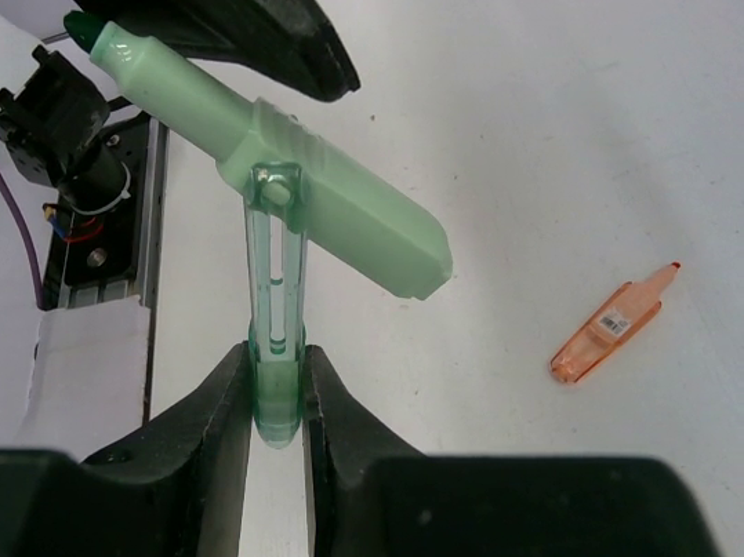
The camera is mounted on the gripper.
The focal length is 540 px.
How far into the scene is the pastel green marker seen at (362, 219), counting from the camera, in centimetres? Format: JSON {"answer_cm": 10.0}
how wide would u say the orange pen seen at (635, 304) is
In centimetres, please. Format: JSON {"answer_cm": 2.6}
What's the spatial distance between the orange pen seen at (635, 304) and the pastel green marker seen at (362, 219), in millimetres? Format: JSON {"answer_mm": 324}
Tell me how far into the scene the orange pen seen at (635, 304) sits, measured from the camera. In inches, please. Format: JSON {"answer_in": 13.8}
